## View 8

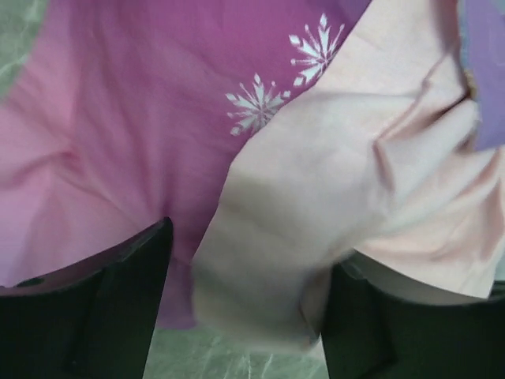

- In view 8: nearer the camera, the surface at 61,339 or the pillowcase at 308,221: the surface at 61,339
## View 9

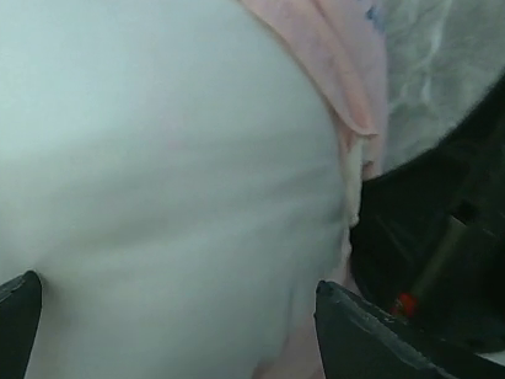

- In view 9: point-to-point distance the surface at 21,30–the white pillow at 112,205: 6 centimeters
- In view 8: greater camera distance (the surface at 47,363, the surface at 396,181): the surface at 396,181
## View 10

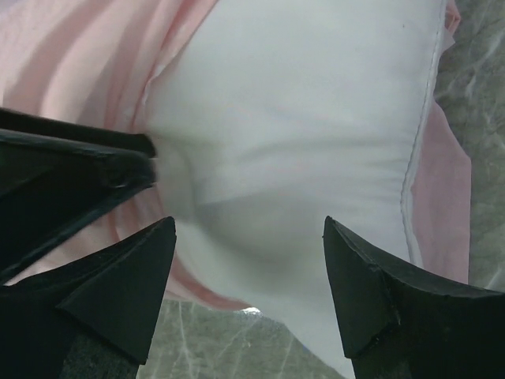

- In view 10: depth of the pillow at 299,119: 18 centimeters
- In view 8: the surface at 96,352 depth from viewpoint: 8 centimeters
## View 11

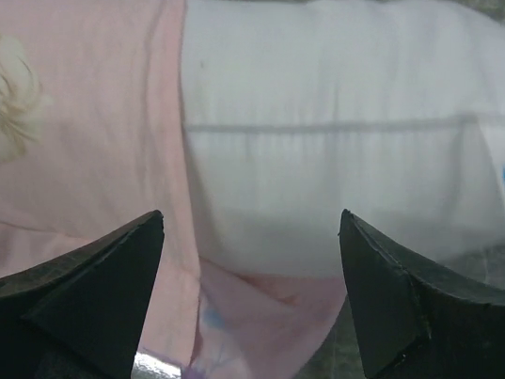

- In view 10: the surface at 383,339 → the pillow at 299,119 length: 13 centimeters
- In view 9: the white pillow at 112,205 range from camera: 14 centimeters
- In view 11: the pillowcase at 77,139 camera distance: 20 centimeters
